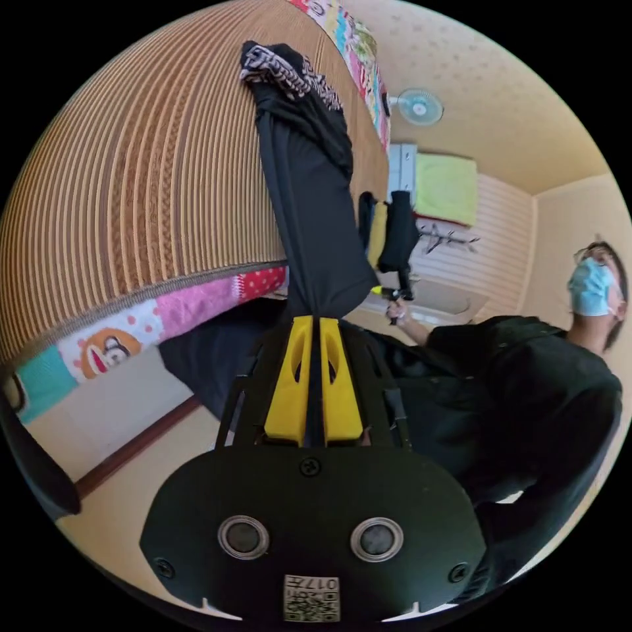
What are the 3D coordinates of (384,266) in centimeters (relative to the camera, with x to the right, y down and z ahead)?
(33.6, -29.9, 91.6)

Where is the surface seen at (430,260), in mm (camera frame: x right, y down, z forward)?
(1689, -965, 2460)

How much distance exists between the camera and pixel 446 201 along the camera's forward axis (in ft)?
6.26

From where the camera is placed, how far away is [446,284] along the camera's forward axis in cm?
209.0

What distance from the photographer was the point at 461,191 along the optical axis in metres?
1.75

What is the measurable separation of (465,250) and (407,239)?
8.026 feet

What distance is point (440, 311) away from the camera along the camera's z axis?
8.465 feet

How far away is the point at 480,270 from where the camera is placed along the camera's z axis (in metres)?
2.26

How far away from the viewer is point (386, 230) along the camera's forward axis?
0.80 meters

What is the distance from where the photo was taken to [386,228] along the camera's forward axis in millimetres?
797

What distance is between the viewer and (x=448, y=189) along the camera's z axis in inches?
71.70

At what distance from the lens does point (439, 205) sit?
1.97 meters

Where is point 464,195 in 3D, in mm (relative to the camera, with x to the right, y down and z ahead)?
(2058, -1816, 1764)
